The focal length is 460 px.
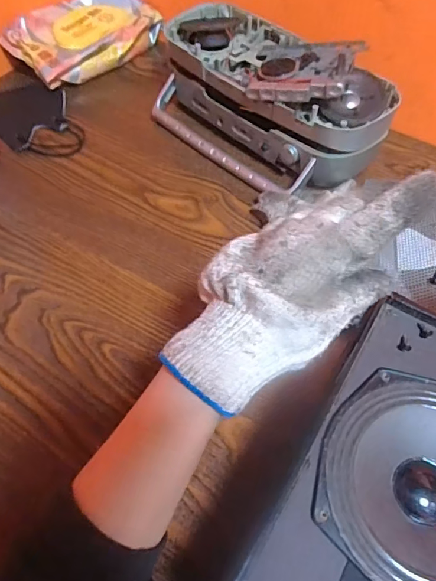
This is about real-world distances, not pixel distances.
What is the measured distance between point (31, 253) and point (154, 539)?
311 mm

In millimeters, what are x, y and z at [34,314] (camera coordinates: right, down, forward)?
(-163, 22, 421)

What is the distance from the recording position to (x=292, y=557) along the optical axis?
0.230m

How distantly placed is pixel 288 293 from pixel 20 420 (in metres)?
0.243

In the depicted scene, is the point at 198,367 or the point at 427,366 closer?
the point at 198,367

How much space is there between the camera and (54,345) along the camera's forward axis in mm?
399

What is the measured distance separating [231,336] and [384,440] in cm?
12.0

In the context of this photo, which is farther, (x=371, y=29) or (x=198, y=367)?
(x=371, y=29)

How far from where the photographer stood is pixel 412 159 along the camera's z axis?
0.559 m

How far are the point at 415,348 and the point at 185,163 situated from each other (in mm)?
347

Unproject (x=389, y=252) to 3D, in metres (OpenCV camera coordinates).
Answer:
(0.173, -0.038, 0.455)

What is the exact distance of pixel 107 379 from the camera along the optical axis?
37.8 centimetres

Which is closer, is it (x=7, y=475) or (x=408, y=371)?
(x=408, y=371)

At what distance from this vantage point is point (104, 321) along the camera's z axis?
1.368 feet

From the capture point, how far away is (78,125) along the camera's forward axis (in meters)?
0.576

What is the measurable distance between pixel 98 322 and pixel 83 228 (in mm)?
115

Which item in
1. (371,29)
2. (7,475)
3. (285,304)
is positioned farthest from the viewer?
(371,29)

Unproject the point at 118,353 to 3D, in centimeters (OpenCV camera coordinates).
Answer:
(-8.4, 5.5, 39.6)

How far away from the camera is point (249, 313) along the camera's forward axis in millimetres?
243

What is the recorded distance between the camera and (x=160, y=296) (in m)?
0.430

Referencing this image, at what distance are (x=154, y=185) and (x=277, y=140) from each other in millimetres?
144

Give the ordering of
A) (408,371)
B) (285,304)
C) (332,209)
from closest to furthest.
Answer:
(285,304) < (332,209) < (408,371)

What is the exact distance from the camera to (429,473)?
27.6cm
